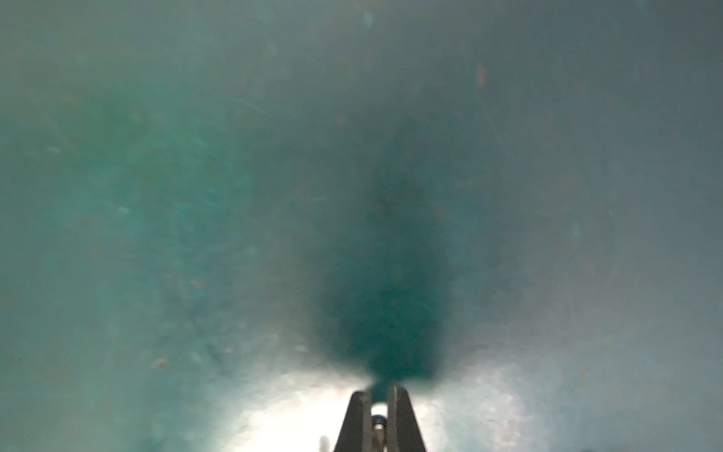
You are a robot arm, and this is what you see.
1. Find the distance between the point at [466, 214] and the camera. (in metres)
0.107 m
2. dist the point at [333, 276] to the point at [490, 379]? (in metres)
0.065 m
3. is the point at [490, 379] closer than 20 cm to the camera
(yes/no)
yes
